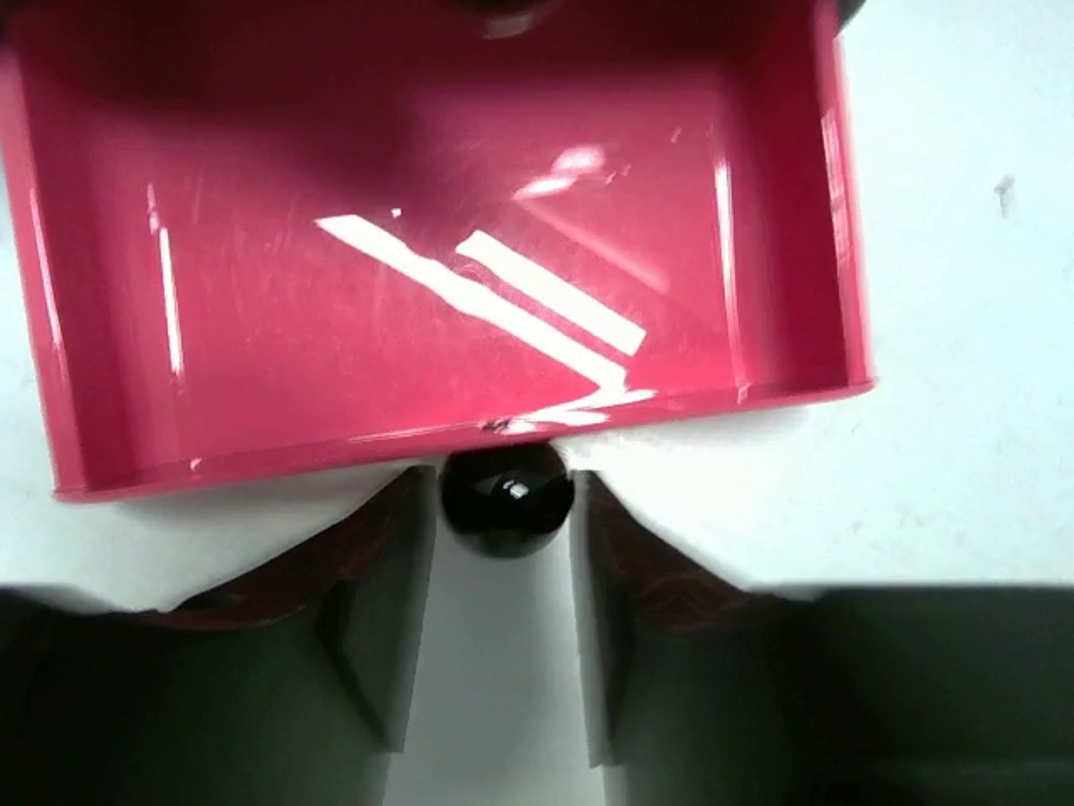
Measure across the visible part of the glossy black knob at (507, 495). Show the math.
Actual span ≈ 2.3 cm
Edges: (502, 449), (515, 556)
Span in the image = √((515 - 502)² + (556 - 449)²) = 108 px
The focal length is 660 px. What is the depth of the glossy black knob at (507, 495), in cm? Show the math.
Distance = focal length · actual span / span in the image = 660 · 2.3 / 108 = 14.1 cm
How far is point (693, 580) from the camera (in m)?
0.08
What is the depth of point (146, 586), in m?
0.16
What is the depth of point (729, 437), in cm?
18.3
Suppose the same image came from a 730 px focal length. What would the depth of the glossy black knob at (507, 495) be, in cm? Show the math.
Distance = focal length · actual span / span in the image = 730 · 2.3 / 108 = 15.5 cm
